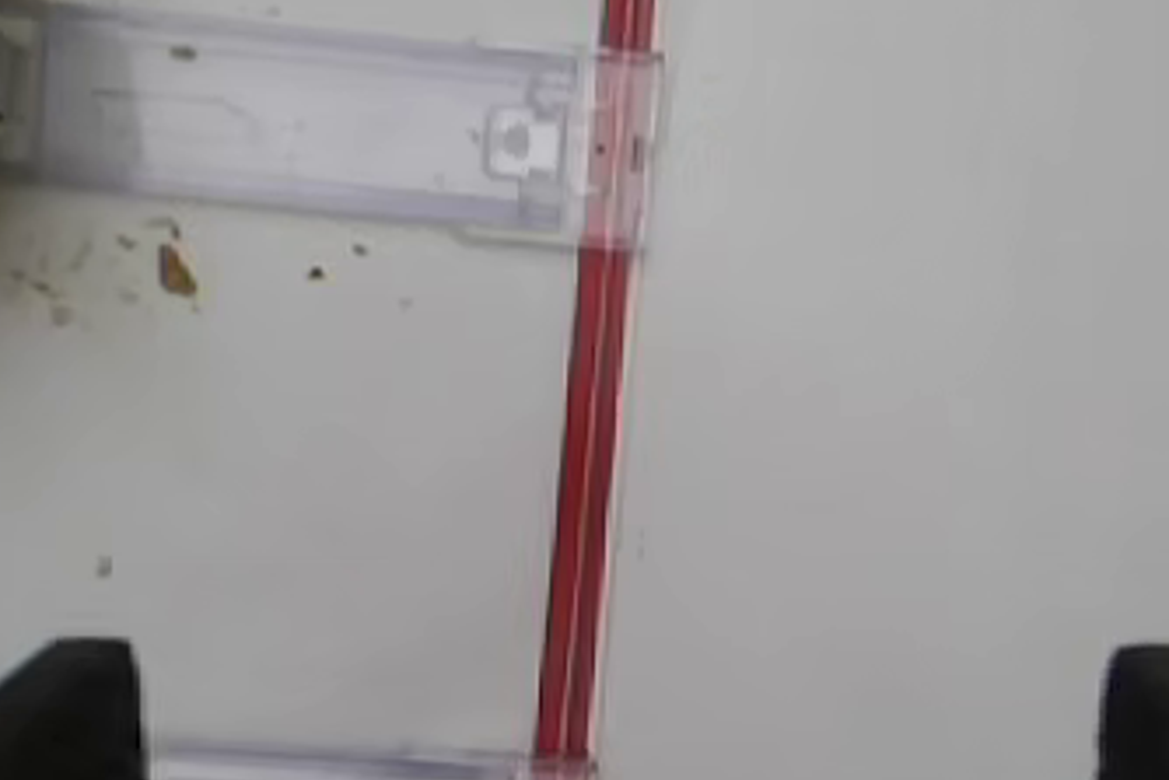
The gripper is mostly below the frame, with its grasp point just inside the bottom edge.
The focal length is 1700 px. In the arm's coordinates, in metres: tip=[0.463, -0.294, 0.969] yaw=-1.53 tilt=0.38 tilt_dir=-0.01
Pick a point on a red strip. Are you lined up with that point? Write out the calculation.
Red strip: at (596, 372)
Where the gripper would land: (593, 482)
Offset right in the image: about 0.000 m
Offset up in the image: about 0.021 m
Image right, in the arm's axes = (cos(yaw), sin(yaw)) = (cos(-1.53), sin(-1.53)) = (0.041, -0.999)
Image up, in the arm's axes = (-sin(yaw), cos(yaw)) = (0.999, 0.041)
Move = offset right * image right + offset up * image up = 0.000 * (0.041, -0.999) + 0.021 * (0.999, 0.041) = (0.021, 0.001) m
Goal = tip + move = (0.463, -0.294) + (0.021, 0.001) = (0.484, -0.293) m
Length of the move = sqrt(0.021^2 + 0.001^2) = 0.021 m
Lined up (within 0.02 m)? 0.021 >= 0.02, so no
